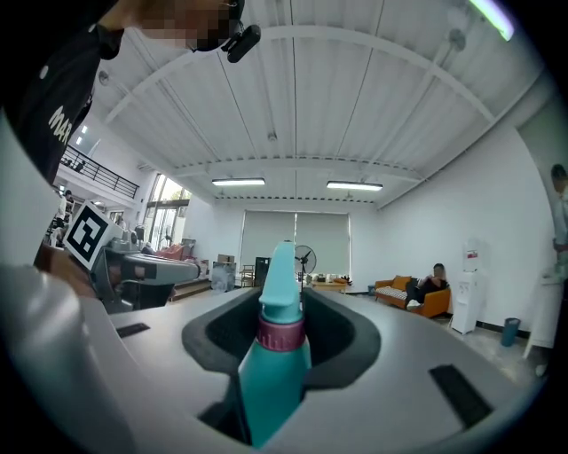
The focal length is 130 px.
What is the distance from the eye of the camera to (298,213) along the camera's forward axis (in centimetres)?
418.4

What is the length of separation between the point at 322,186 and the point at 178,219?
5.536m

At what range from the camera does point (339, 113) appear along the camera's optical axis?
4.329 feet

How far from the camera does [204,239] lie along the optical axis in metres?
4.035

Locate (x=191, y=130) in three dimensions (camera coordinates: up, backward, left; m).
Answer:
(1.420, -1.542, 1.424)

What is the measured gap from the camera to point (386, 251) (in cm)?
324.3

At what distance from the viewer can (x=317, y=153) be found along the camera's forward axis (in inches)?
82.63

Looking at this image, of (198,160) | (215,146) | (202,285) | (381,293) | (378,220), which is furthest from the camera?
(378,220)

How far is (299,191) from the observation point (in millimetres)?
3541

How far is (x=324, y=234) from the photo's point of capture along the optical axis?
3.944 metres

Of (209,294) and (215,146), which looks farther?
(209,294)

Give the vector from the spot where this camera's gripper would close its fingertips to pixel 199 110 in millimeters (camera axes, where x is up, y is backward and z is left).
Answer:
(1531, -1138, 1107)

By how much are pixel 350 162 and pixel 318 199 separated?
6.102 ft

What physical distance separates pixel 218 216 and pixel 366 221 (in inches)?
186.21

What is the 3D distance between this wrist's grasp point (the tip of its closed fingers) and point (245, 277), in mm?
3487

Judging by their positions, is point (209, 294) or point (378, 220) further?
point (378, 220)

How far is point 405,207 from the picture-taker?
2.584m

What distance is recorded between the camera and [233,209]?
4.223 metres

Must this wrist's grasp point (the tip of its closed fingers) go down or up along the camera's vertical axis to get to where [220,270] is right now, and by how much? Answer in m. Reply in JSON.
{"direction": "down", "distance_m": 1.160}

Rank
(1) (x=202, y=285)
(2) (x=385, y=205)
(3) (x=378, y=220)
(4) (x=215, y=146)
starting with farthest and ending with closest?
(3) (x=378, y=220)
(2) (x=385, y=205)
(1) (x=202, y=285)
(4) (x=215, y=146)

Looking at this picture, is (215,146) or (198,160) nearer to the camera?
(215,146)

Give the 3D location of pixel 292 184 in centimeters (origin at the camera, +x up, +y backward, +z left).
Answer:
(97.8, -324.8, -17.8)

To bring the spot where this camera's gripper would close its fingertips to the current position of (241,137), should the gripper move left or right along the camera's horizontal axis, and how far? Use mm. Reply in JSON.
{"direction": "left", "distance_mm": 660}

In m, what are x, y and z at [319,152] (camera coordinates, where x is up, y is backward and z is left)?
(1.204, -2.075, -0.570)

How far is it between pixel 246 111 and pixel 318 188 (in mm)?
2414

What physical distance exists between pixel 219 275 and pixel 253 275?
2.961 ft

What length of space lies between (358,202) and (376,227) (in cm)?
97.4
